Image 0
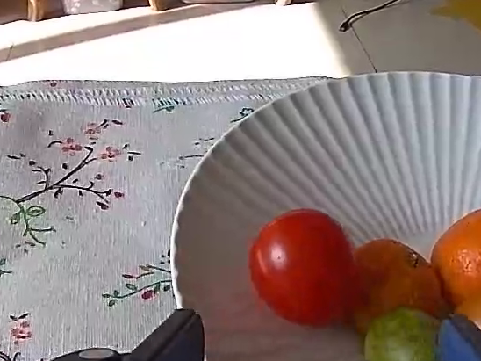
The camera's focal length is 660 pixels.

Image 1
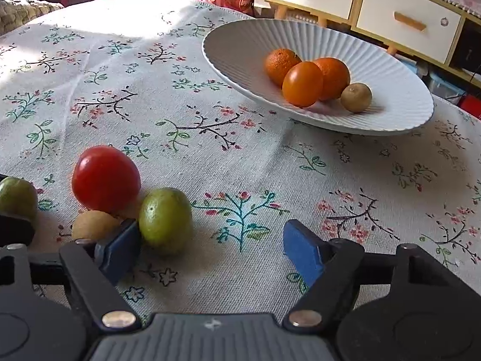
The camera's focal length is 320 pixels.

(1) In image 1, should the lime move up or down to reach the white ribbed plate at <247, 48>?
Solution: up
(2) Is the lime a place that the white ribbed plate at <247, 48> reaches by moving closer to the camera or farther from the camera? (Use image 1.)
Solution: closer
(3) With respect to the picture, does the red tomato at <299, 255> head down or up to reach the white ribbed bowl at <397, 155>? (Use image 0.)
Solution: up
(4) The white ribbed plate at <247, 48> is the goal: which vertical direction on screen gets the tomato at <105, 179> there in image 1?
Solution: up
